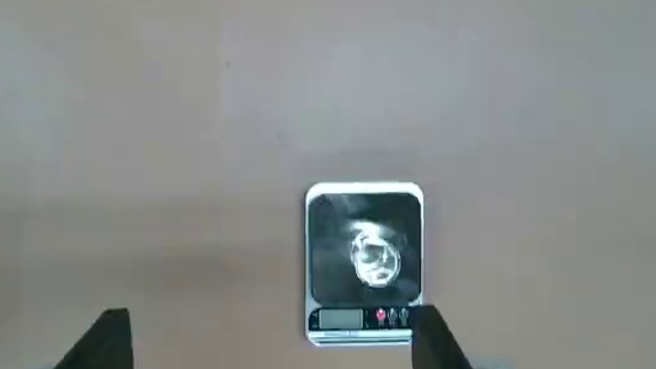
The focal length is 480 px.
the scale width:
14.6 centimetres.
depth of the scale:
58.9 centimetres.
